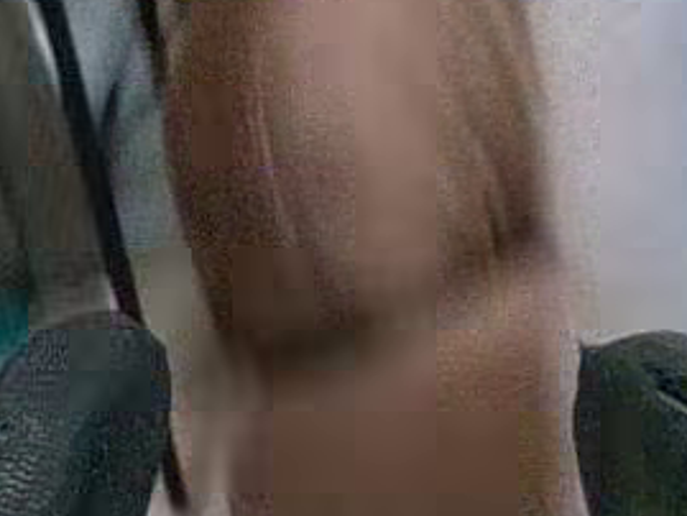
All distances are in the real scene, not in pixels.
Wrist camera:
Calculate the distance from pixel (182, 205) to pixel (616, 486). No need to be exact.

Around 62 cm.

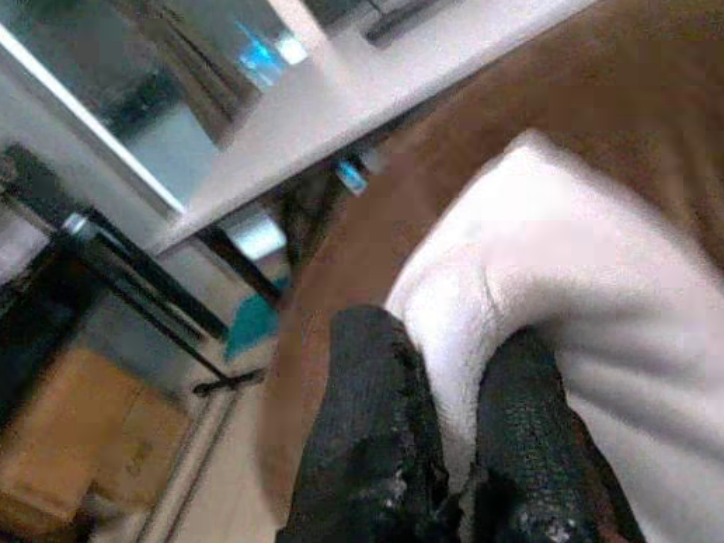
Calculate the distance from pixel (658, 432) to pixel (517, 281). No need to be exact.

Around 4 cm.

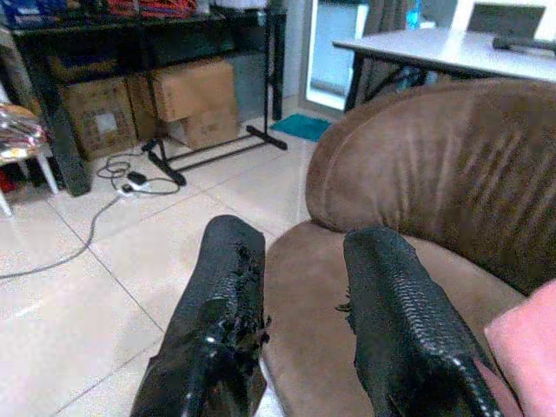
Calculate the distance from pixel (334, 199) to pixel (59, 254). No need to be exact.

Around 107 cm.

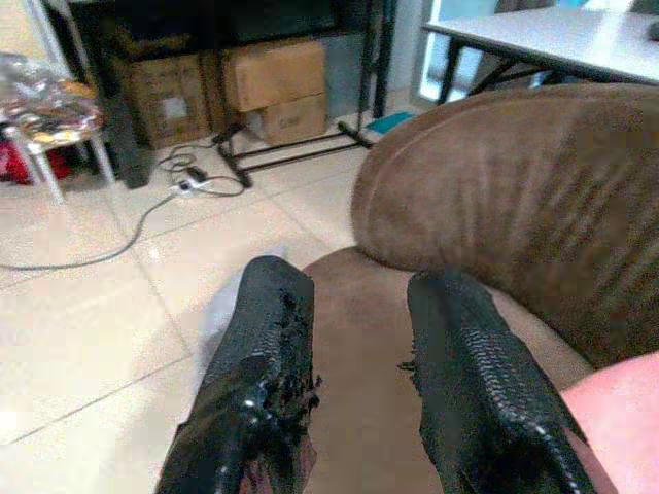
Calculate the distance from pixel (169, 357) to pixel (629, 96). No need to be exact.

Around 110 cm.

